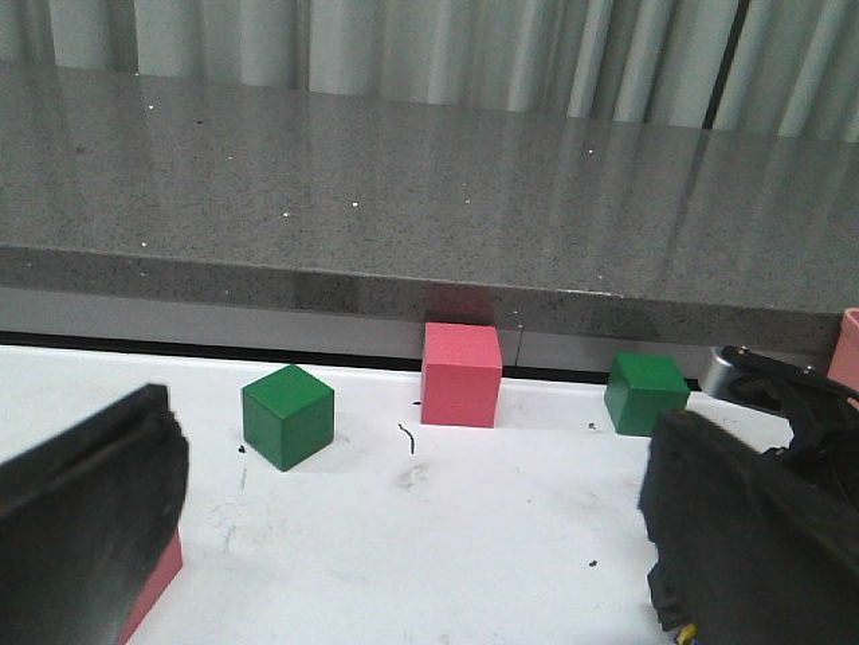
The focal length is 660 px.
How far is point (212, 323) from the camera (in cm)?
56.7
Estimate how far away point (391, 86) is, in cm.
110.7
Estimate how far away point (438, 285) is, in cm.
54.3
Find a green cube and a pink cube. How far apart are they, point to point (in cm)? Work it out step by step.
Green cube: at (287, 406), depth ~ 45.6 cm
Pink cube: at (461, 375), depth ~ 50.1 cm
Offset in the image plane ~ 12.3 cm
Depth offset = 50.1 - 45.6 = 4.5 cm
Total distance = sqrt(offset in the image plane**2 + depth offset**2) = sqrt(12.3**2 + 4.5**2) = 13.1 cm
